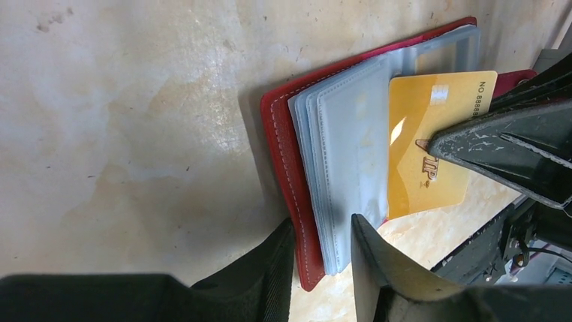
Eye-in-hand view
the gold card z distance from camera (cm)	16
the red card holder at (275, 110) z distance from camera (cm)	12
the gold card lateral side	right
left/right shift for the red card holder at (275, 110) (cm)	left 2
